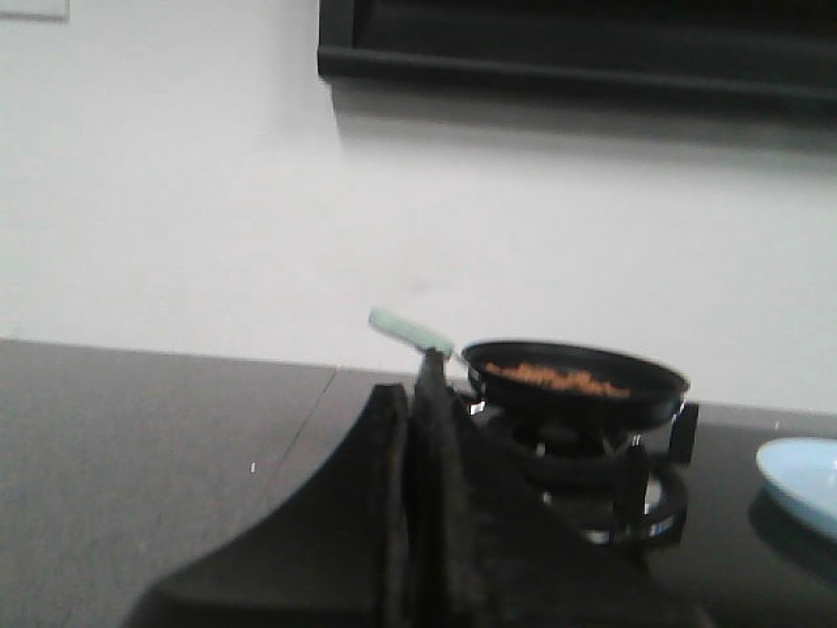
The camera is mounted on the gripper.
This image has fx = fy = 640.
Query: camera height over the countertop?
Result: About 20.5 centimetres
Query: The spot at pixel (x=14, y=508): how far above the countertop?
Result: About 0.0 centimetres
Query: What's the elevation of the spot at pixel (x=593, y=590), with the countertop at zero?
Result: About 17.1 centimetres
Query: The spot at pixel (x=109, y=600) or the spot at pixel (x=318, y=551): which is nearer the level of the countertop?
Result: The spot at pixel (x=109, y=600)
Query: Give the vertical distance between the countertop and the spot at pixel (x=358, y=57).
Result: About 34.1 centimetres
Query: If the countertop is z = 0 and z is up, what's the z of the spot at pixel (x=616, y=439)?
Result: About 6.2 centimetres
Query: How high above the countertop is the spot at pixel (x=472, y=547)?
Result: About 16.9 centimetres
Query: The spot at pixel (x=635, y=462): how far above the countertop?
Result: About 5.7 centimetres
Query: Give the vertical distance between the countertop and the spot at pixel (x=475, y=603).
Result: About 16.9 centimetres
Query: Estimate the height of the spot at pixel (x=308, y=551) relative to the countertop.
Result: About 17.0 centimetres
